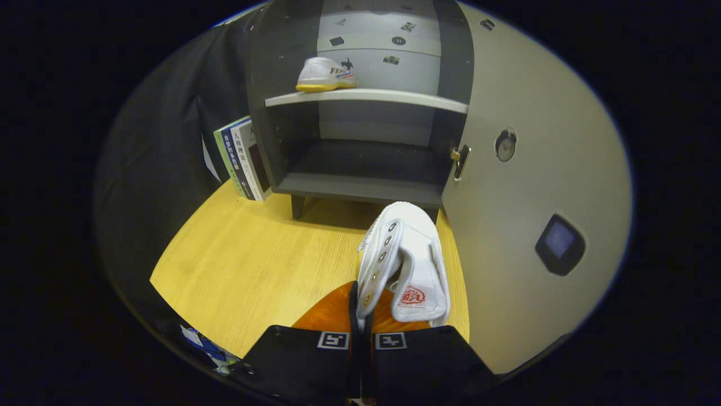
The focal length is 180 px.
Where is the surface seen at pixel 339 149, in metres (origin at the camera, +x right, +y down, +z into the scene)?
(-0.072, -0.197, 0.489)

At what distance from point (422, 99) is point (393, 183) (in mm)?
200

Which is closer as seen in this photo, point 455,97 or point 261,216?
point 455,97

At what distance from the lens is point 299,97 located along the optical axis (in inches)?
8.45

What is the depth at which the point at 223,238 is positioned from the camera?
1.250ft

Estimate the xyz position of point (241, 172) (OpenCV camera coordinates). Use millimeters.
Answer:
(-344, -120, 422)

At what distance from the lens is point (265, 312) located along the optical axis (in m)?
0.256

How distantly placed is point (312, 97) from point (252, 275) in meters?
0.396

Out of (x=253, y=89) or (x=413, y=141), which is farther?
(x=413, y=141)

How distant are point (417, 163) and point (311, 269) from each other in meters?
0.369

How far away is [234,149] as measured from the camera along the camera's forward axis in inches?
14.30

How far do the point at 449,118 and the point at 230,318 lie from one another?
0.652m

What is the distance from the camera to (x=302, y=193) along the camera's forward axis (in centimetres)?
34.3

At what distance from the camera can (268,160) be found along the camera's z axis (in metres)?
0.302

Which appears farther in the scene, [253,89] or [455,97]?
[455,97]

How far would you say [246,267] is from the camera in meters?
0.329

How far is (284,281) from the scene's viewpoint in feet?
1.035
